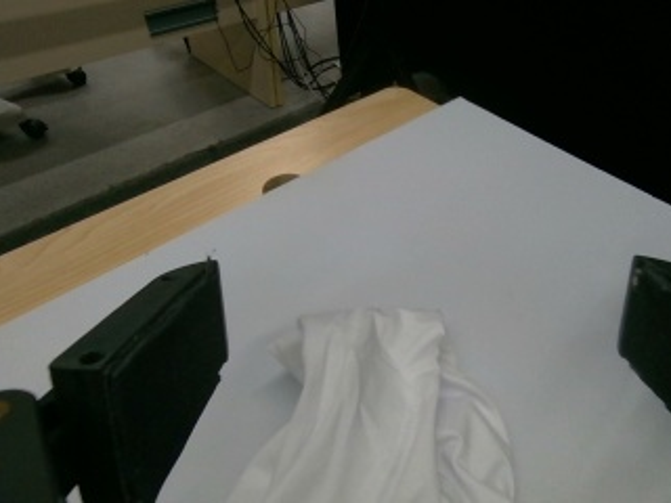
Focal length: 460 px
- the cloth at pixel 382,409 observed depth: 0.22 metres
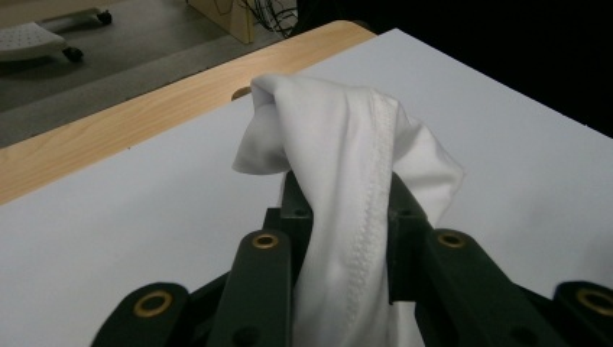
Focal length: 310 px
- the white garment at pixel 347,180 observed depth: 0.09 metres
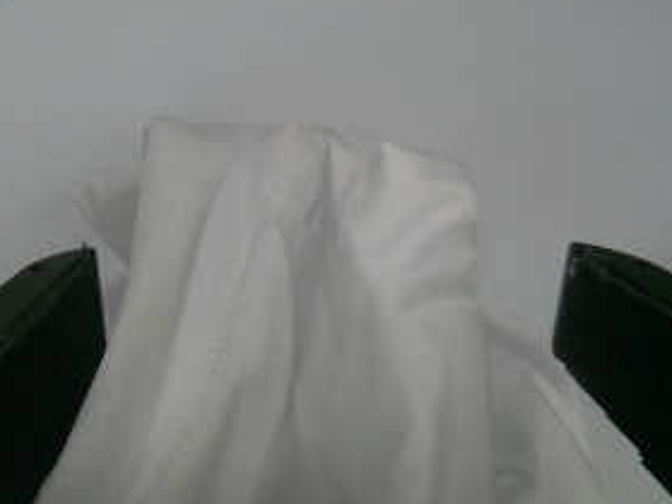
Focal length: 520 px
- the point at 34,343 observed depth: 0.07 metres
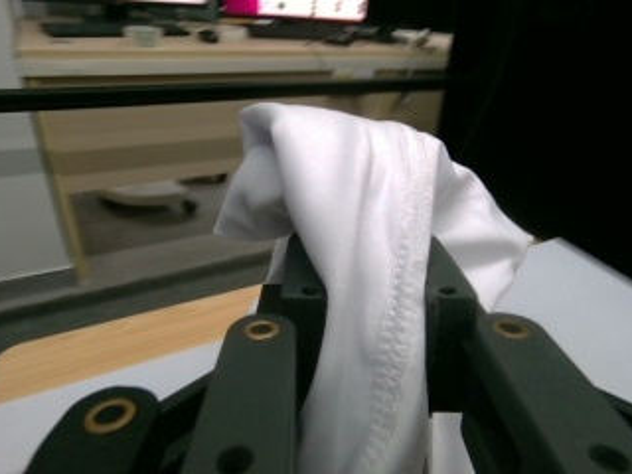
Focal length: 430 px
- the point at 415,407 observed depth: 0.08 metres
